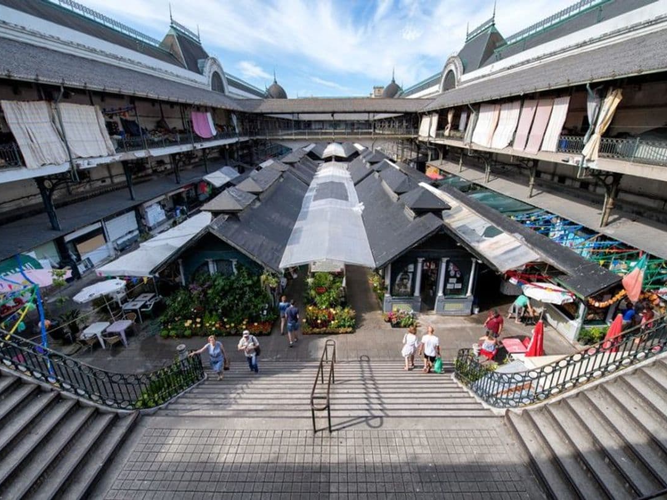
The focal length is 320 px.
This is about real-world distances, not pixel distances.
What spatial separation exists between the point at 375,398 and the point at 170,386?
513cm

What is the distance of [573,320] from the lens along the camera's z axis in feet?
37.9

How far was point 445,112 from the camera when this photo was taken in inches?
1301

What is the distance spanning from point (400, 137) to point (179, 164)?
25911 millimetres

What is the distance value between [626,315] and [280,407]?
11308 mm

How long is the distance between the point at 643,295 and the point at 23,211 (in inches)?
1063

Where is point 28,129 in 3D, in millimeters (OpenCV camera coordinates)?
(-12459, -4907, 12448)

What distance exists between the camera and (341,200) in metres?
19.7

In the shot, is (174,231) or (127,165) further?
(127,165)

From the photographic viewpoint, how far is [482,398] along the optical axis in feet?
25.2

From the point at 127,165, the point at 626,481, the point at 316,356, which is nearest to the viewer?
the point at 626,481

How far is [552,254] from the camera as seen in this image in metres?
12.1

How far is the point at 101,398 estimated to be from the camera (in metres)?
6.70

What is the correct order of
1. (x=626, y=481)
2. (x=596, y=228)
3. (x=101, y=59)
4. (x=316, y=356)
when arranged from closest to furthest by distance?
(x=626, y=481) → (x=316, y=356) → (x=596, y=228) → (x=101, y=59)

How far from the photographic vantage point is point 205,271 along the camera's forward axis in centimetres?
1278

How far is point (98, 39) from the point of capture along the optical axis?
23887 millimetres

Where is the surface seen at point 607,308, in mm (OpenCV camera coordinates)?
(9656, 2053, 11501)

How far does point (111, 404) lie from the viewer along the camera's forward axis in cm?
677

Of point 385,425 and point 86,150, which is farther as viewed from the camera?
point 86,150

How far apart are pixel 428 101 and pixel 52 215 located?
36.7 m

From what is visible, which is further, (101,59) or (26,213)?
(101,59)

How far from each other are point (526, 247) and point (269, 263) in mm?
9767

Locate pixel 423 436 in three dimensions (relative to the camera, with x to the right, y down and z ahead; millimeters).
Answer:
(1817, 3792, 6500)
